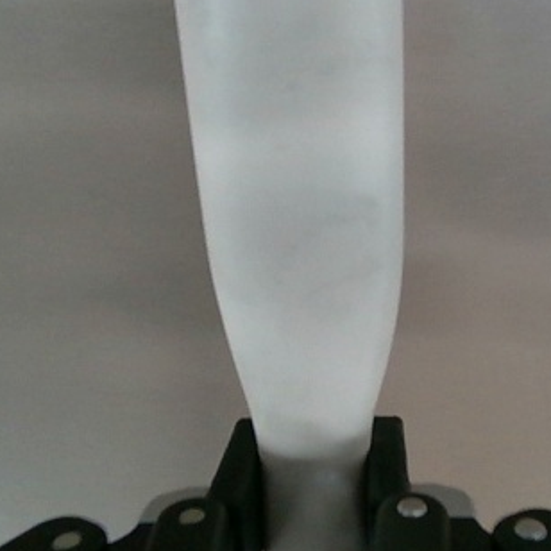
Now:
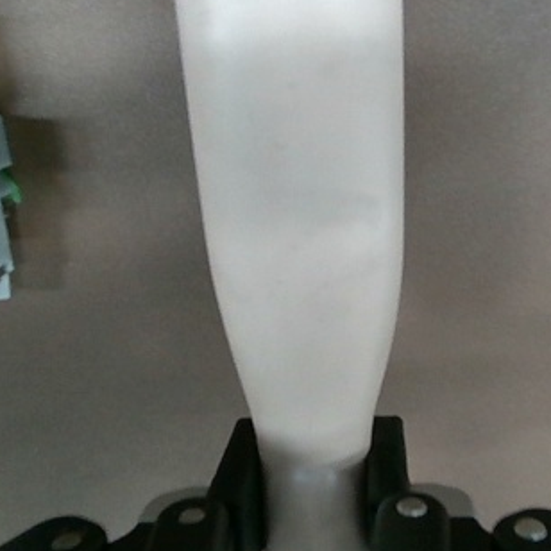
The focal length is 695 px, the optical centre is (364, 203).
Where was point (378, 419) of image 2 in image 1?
on the gripper
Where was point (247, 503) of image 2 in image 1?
on the gripper
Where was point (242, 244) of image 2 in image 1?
moved
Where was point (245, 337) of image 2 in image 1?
moved
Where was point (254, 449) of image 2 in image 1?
on the gripper
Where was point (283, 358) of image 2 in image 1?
moved
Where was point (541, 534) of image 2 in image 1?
on the gripper
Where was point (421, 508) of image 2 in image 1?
on the gripper
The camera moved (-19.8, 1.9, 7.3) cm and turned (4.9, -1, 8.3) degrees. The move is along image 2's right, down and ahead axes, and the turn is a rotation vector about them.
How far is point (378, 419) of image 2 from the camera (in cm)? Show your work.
Same point in image 1: it moves with the camera, so can't triangulate
Depth by eye ≈ 15.4 cm
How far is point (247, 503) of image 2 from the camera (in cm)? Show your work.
Same point in image 1: it moves with the camera, so can't triangulate
Depth by eye ≈ 12.9 cm
